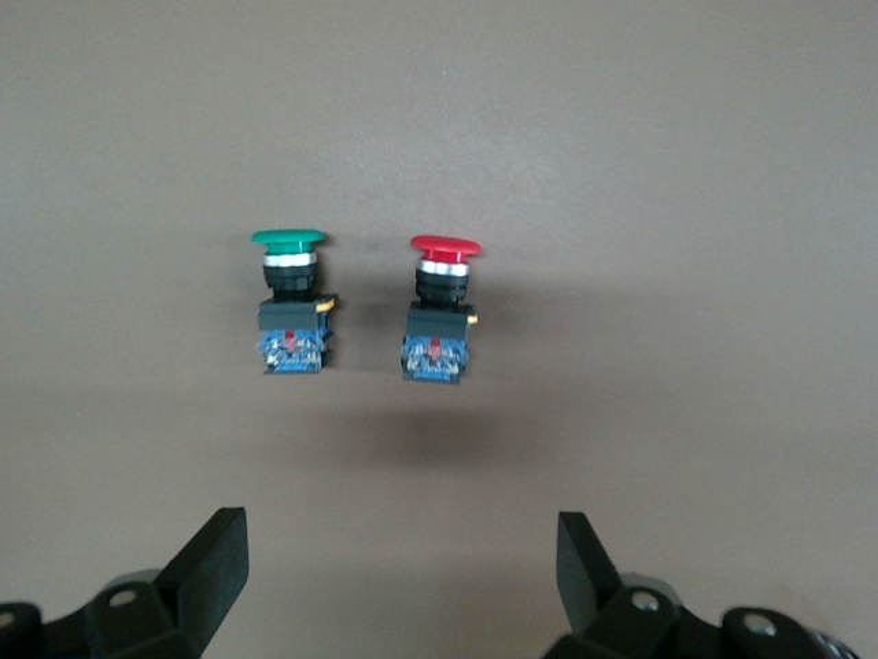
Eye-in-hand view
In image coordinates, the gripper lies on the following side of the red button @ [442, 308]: left.
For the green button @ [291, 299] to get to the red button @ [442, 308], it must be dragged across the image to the right.
